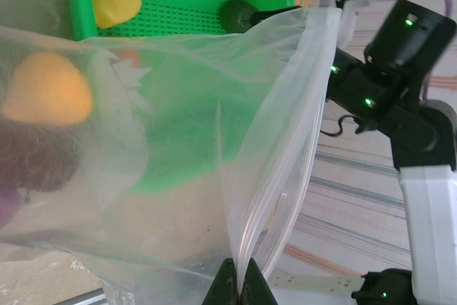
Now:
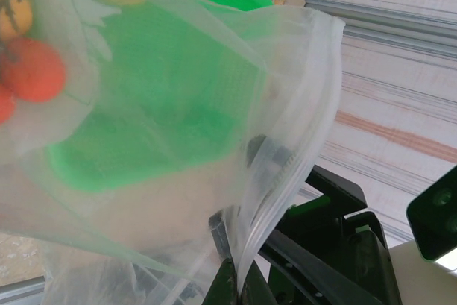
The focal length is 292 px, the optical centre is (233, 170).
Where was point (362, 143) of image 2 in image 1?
hidden
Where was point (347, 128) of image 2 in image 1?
hidden
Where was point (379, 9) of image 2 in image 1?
out of view
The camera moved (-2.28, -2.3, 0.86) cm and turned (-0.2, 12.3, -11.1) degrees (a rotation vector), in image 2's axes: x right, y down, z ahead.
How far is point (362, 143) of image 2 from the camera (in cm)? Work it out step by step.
Same point in image 1: hidden, so can't triangulate
Depth ≈ 76.0 cm
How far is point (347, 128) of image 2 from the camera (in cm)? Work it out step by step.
Same point in image 1: hidden, so can't triangulate
Depth ≈ 77.7 cm
